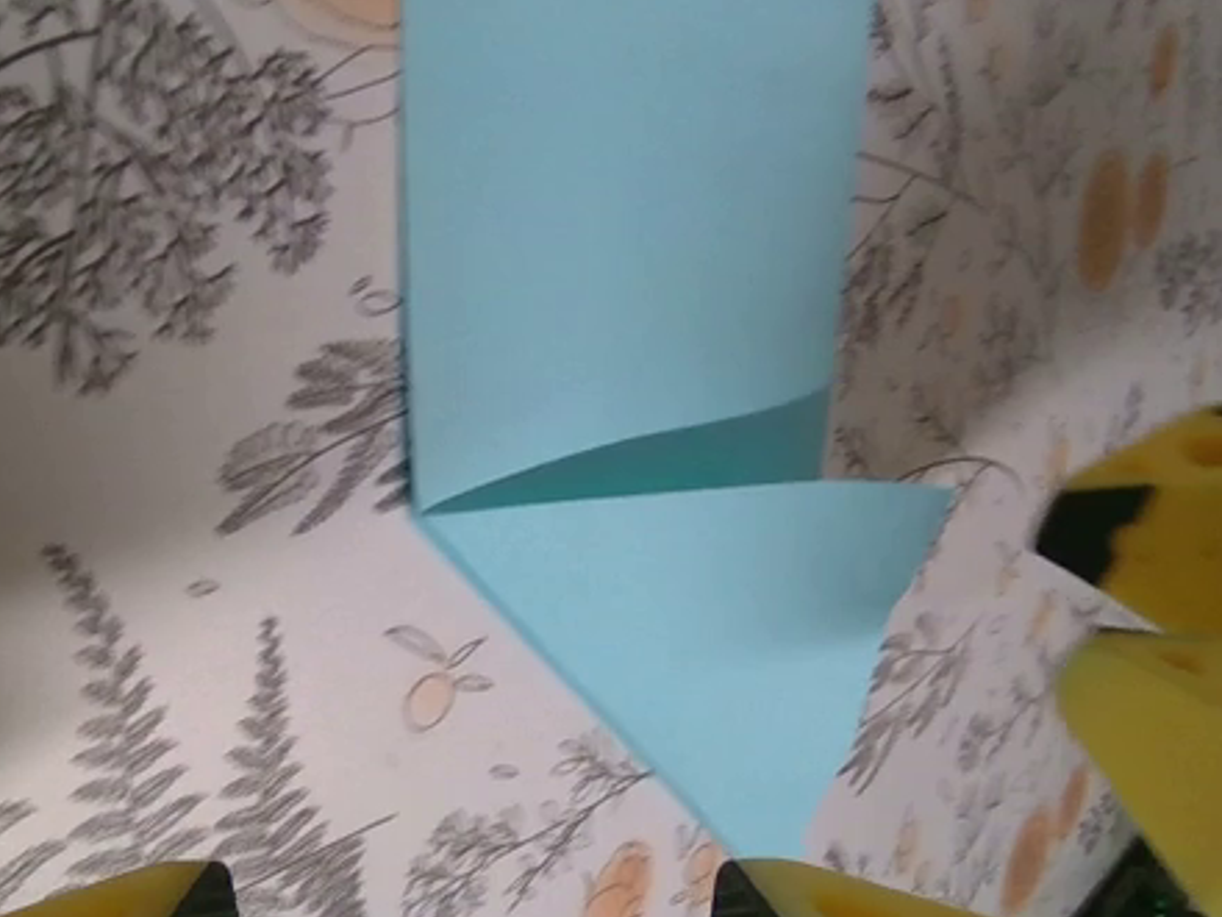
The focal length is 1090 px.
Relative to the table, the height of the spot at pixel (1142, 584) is 51 mm.
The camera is 103 mm above the table.
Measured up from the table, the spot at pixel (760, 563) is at 0 mm.
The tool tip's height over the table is 44 mm.
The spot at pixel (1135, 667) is 64 mm above the table.
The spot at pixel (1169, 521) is 55 mm above the table.
